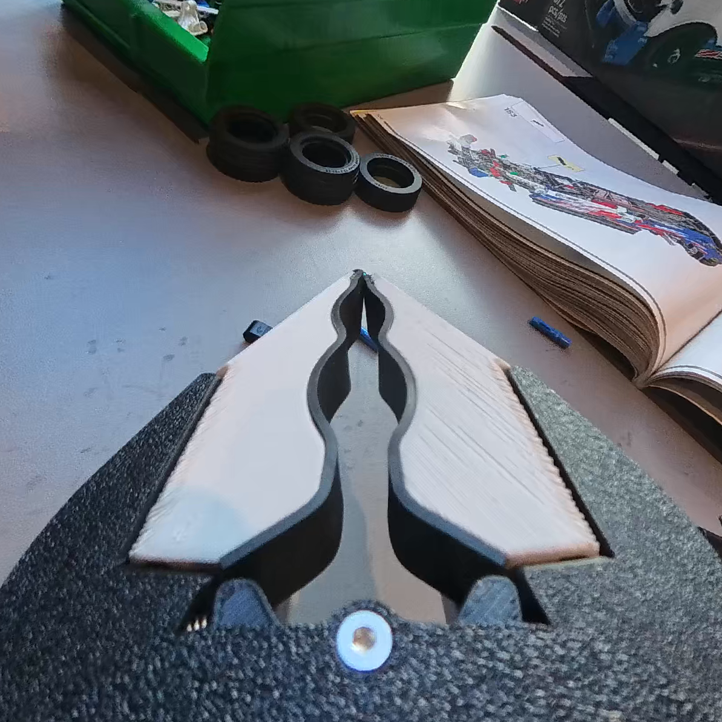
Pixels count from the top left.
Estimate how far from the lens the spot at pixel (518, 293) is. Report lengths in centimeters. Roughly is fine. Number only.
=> 28
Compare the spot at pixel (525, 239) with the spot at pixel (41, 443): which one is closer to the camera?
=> spot at pixel (41, 443)
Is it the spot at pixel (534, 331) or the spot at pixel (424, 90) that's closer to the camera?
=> spot at pixel (534, 331)
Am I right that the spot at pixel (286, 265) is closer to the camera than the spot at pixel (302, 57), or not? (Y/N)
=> Y
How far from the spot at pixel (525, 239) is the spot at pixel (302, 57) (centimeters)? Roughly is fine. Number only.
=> 17
